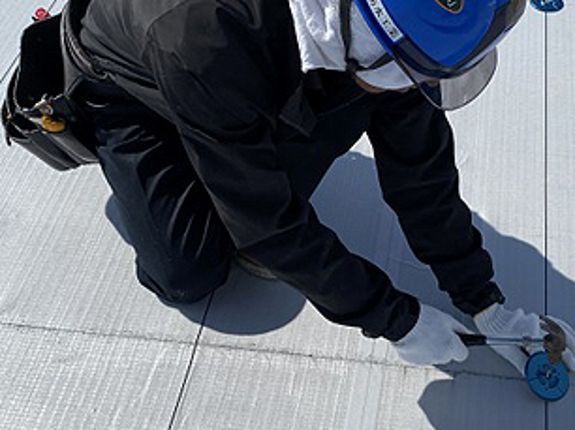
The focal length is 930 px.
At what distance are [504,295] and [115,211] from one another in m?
1.00

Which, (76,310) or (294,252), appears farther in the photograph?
(76,310)

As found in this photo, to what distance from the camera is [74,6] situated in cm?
205

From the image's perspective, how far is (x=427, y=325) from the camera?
6.11ft

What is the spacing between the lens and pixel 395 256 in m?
2.26

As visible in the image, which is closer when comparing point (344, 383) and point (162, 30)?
point (162, 30)

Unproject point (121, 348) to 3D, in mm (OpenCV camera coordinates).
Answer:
(-367, 298, 2113)

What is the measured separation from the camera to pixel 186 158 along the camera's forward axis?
82.4 inches

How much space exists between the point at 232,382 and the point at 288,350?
0.48 feet

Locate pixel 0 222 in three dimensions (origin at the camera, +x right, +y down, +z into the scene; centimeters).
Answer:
(-70, 2, 240)

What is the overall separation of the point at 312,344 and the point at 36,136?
0.76 metres

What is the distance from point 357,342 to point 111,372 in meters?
0.54

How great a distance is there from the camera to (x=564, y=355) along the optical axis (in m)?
1.98

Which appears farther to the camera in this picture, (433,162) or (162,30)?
(433,162)

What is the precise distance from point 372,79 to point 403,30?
124 millimetres

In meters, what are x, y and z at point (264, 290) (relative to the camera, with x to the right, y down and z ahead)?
(-0.05, 0.18, 2.21)

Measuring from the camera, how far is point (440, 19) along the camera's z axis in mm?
1433

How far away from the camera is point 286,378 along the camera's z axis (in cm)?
203

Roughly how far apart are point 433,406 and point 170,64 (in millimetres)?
903

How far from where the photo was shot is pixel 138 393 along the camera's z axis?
2022 mm

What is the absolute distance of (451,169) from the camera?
197 cm
